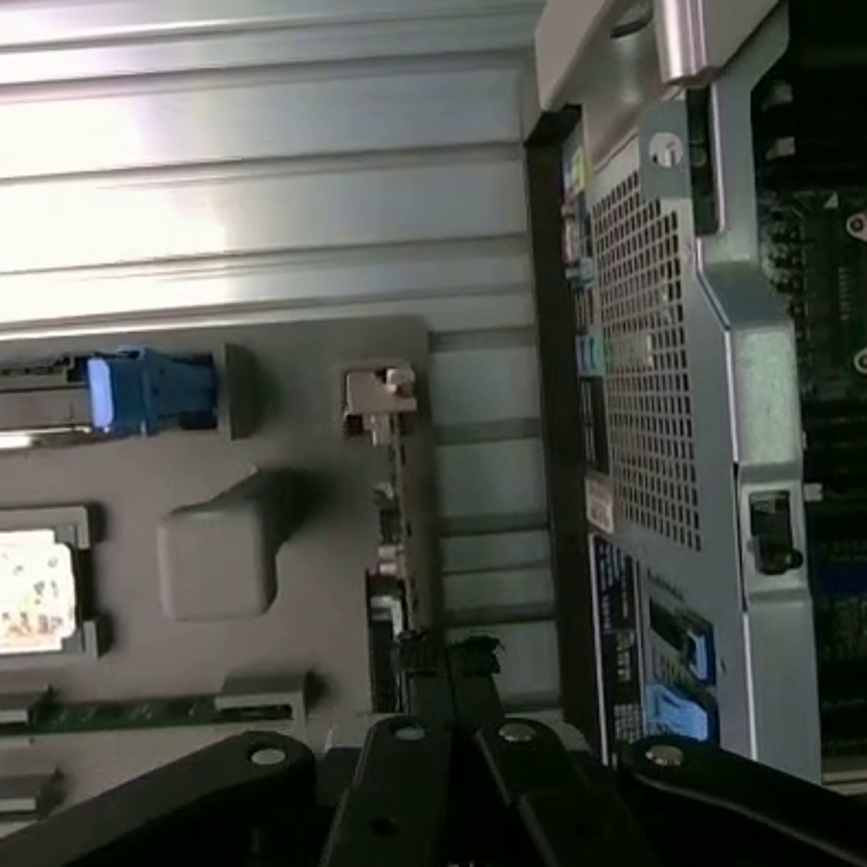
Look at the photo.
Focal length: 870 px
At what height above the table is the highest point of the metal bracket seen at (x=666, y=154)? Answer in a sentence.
Its top is 152mm up.

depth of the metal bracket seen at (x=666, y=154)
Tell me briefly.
Close to 217mm.

